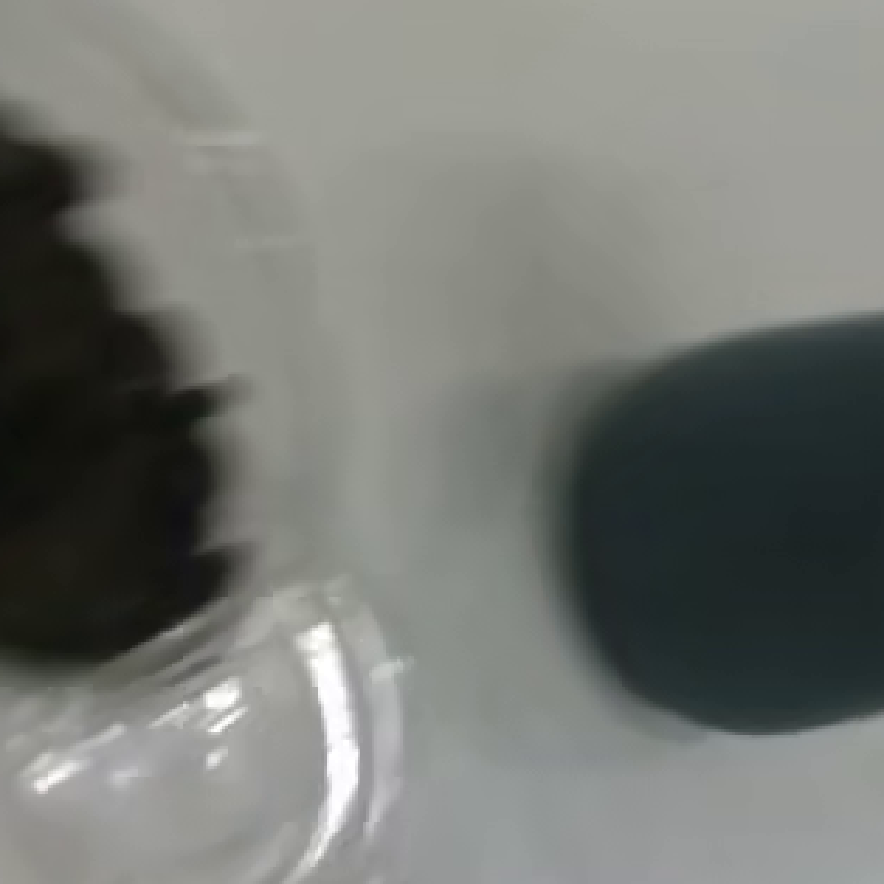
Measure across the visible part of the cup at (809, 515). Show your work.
True size ≈ 8.9 cm
Edges: (772, 330), (849, 716)
Size in pixels = sqrt((849 - 772)^2 + (716 - 330)^2) = 394 px
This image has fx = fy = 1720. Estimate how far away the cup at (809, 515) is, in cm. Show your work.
Depth = focal length * true size / size in pixels = 1720 * 8.9 / 394 = 38.9 cm
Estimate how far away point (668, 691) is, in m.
0.403
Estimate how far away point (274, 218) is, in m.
0.328
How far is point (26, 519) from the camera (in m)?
0.192
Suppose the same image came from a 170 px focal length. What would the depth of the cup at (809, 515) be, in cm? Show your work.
Depth = focal length * true size / size in pixels = 170 * 8.9 / 394 = 3.8 cm
